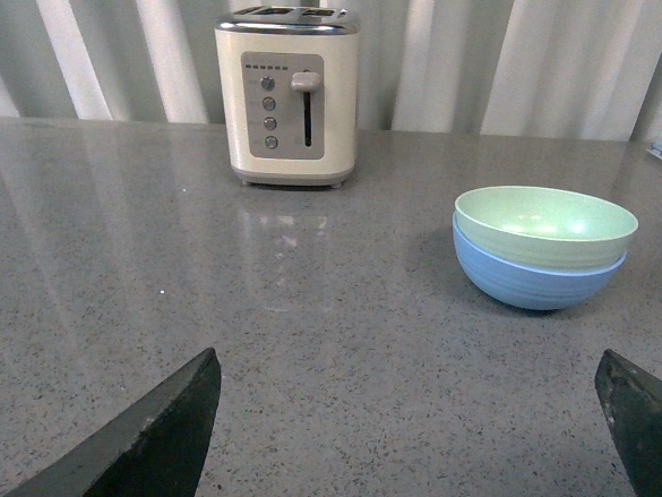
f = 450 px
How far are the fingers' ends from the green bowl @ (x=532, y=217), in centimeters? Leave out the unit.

35.0

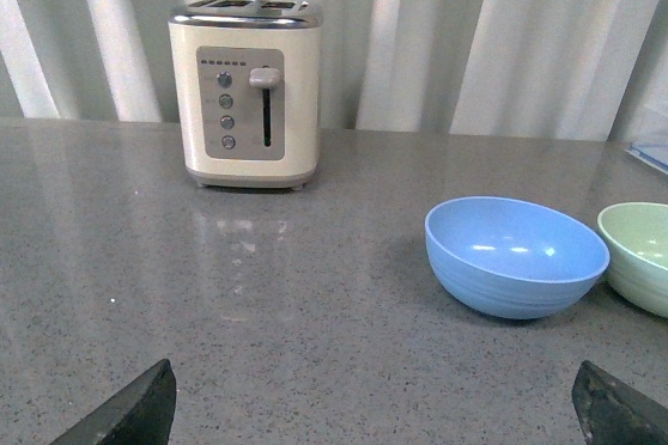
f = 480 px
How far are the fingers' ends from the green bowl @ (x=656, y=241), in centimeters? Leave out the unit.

43.8

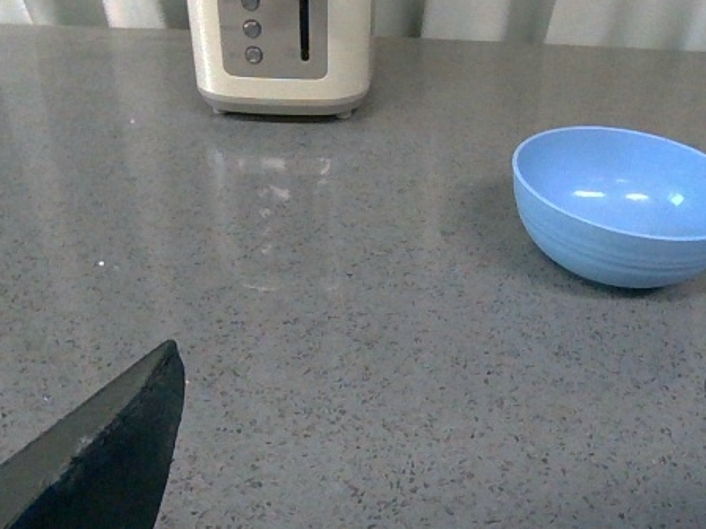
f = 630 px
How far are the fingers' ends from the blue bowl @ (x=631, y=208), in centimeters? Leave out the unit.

34.4

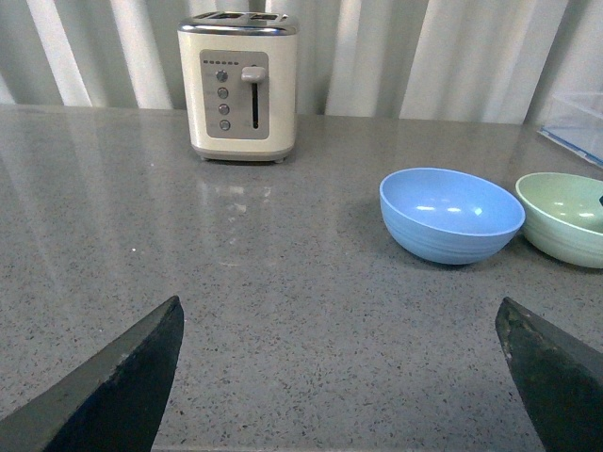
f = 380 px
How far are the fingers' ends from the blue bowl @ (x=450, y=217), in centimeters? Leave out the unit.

34.5

